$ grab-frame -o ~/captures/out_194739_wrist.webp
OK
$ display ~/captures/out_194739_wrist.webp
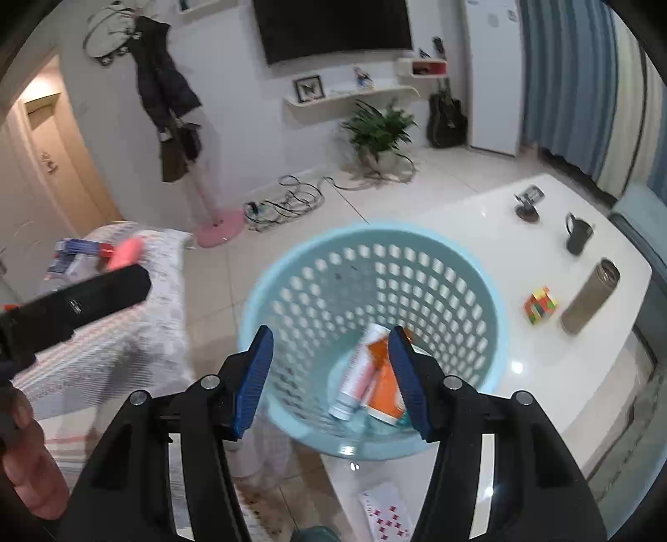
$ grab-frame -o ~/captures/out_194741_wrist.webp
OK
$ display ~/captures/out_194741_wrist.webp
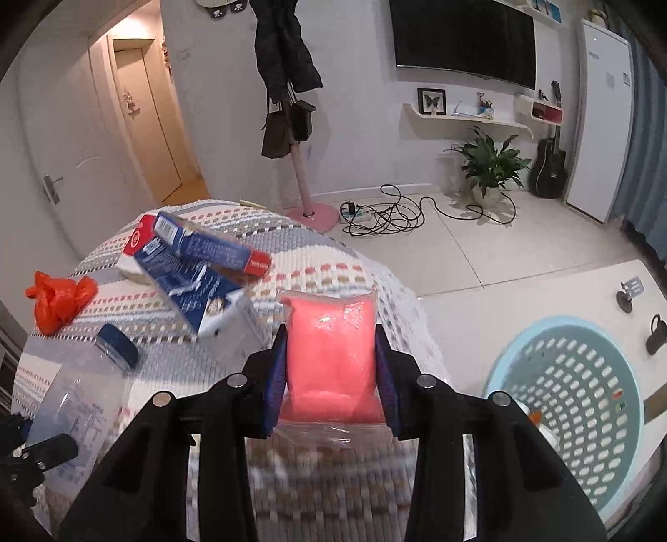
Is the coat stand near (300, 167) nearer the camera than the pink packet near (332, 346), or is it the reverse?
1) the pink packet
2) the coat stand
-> 1)
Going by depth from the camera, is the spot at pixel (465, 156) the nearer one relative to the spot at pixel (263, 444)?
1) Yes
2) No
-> 2)
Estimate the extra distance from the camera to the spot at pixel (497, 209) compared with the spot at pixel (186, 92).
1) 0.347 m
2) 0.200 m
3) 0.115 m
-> 1)
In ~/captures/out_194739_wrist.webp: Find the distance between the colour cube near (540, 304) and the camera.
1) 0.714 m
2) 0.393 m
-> 2)
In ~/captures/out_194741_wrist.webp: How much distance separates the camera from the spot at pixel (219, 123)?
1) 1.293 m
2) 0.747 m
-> 1)
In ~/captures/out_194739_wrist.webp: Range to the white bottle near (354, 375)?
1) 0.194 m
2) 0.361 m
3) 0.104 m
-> 2)
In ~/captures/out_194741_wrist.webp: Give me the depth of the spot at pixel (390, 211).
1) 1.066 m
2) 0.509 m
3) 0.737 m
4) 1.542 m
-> 4)
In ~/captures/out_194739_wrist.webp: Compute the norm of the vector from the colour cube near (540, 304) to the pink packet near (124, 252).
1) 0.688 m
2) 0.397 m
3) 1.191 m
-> 1)
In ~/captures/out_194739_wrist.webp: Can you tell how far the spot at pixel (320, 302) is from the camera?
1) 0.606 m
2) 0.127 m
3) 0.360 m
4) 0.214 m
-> 3)
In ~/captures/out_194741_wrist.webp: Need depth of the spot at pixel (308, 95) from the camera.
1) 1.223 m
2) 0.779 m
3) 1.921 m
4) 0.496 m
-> 1)
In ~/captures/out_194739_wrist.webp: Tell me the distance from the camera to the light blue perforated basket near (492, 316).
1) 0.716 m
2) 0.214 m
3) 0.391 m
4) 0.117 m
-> 2)
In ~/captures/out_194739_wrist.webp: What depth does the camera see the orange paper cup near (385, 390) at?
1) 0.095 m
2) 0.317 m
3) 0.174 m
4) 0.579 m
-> 2)
